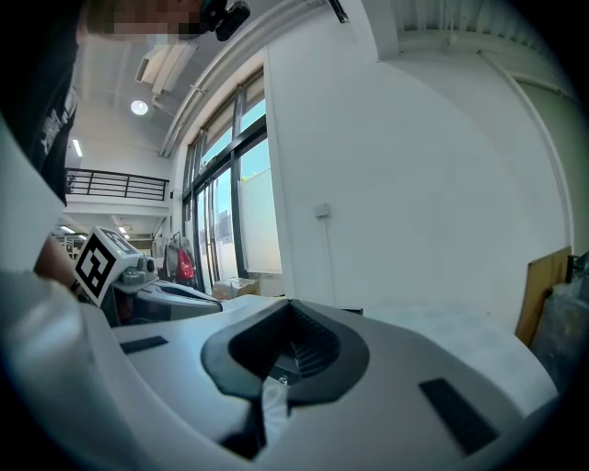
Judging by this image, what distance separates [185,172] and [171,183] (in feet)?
1.830

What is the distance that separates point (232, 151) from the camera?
1806 mm

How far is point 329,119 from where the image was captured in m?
0.811

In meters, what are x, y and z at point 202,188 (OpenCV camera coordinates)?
(-1.832, -0.907, 2.425)

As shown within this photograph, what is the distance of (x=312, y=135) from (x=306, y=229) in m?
0.685

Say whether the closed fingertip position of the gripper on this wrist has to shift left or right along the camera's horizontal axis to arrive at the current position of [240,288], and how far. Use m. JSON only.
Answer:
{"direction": "left", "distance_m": 0.478}

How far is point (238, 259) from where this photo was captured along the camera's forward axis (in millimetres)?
1771

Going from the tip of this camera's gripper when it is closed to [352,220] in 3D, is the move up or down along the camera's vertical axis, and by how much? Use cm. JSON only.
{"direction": "up", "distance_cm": 12.8}

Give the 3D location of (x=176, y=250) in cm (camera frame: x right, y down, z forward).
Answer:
(-227.4, 33.4, 219.6)

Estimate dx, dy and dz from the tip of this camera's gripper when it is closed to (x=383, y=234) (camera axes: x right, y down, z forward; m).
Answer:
(0.480, -0.049, 0.563)

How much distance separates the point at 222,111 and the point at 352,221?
376.0 centimetres

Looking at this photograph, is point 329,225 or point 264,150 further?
point 264,150

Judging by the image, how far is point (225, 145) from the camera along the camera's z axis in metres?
2.071

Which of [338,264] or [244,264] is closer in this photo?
[338,264]

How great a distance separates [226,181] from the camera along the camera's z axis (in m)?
1.987

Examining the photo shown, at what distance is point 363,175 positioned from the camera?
0.719 metres

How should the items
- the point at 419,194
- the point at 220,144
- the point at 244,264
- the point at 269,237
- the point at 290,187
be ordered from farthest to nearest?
the point at 220,144 → the point at 244,264 → the point at 269,237 → the point at 290,187 → the point at 419,194

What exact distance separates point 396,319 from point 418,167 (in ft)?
2.413

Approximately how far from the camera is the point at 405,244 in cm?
60.6

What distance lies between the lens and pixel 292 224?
97.2 cm

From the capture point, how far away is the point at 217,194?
213.3 centimetres

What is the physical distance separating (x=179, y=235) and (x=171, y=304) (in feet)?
10.192

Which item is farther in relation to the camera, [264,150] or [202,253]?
[202,253]

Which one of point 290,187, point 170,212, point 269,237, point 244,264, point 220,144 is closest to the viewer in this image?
point 290,187

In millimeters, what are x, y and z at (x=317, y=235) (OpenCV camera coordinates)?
(143, 11, 877)

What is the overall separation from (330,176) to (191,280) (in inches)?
113.49

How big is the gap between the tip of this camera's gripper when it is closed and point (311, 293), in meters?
0.874
